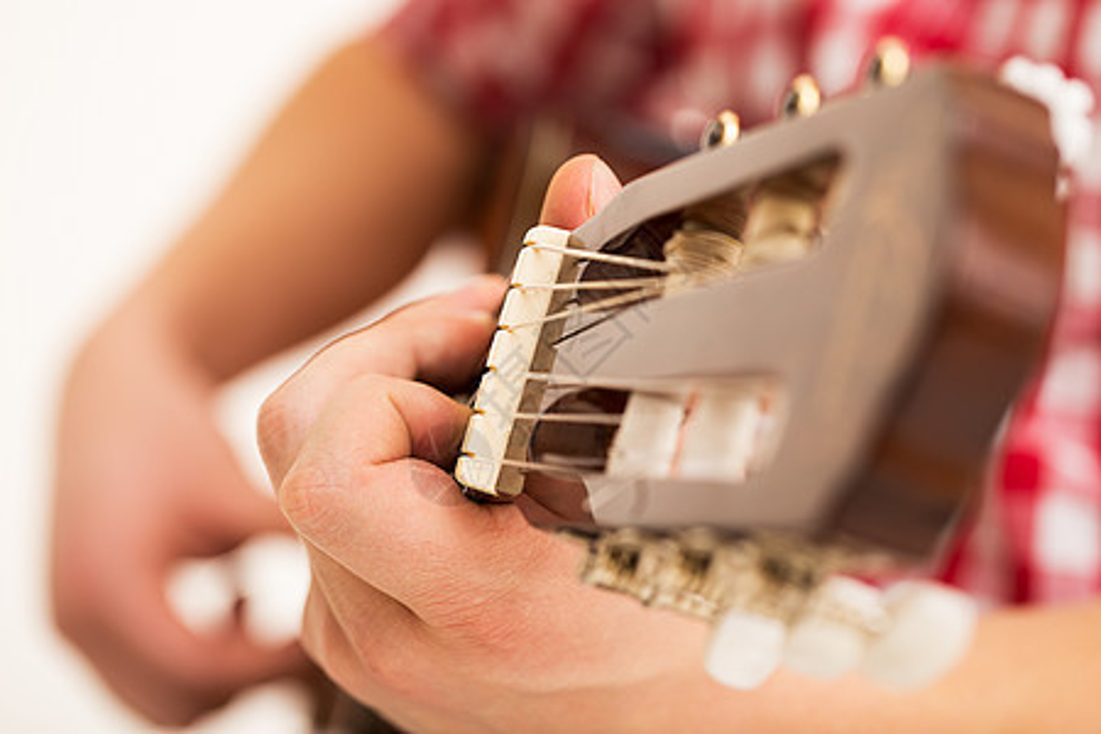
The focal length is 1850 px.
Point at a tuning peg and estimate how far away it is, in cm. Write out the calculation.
Location: (921, 634)
Opposite edges: (877, 678), (960, 593)
Size in the image = √((960 − 877)² + (678 − 593)²) = 119 px
Real size ≈ 2.0 cm
Depth = focal length × real size ÷ size in the image = 1850 × 2.0 ÷ 119 = 31.1 cm
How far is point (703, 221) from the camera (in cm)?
34.9
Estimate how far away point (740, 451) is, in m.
0.32
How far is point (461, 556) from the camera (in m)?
0.37
